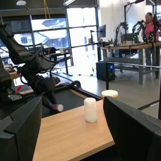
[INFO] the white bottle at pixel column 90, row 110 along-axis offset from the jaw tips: 27.0 cm
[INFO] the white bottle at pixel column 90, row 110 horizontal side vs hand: Right
